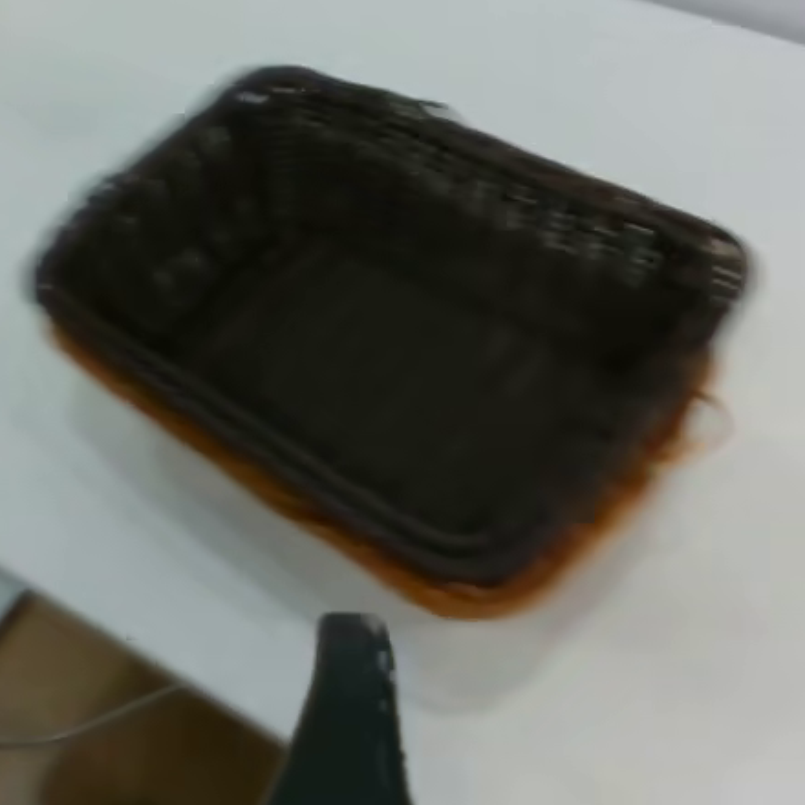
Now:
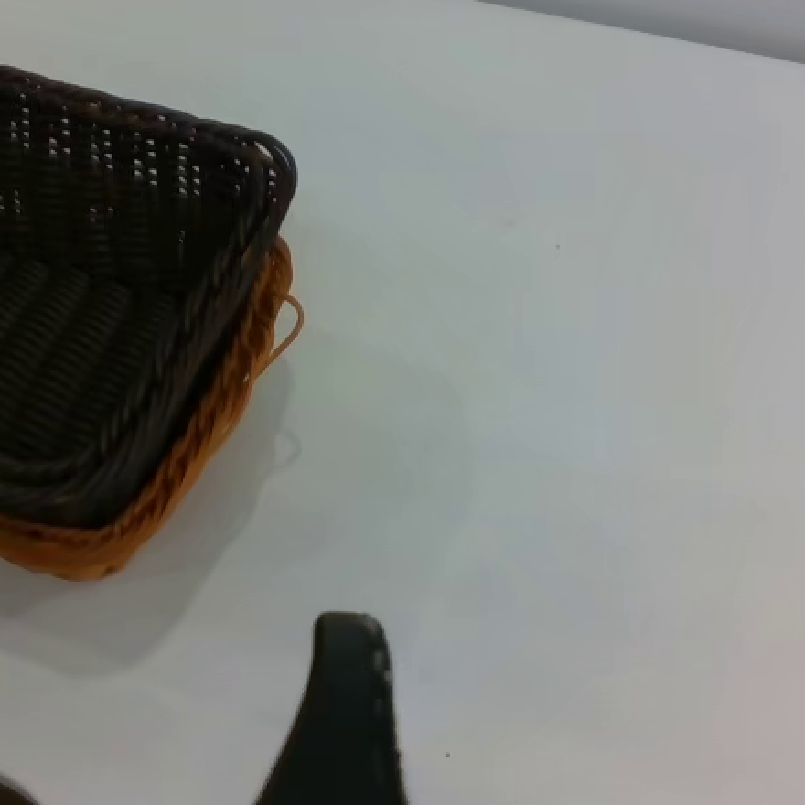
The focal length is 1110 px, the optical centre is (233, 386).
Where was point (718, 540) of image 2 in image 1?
out of view
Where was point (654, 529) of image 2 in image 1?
out of view
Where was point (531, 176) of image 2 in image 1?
out of view
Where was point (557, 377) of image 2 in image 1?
out of view
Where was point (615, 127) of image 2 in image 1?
out of view
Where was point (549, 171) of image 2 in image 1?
out of view
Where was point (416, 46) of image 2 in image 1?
out of view
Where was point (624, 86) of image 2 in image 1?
out of view
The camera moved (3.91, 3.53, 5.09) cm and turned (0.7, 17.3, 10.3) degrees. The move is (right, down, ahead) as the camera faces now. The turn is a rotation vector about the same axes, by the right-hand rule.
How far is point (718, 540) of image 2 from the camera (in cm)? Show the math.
Same point in image 1: out of view, so can't triangulate
Depth: about 51.5 cm
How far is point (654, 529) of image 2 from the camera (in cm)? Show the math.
Same point in image 1: out of view, so can't triangulate
Depth: about 51.8 cm
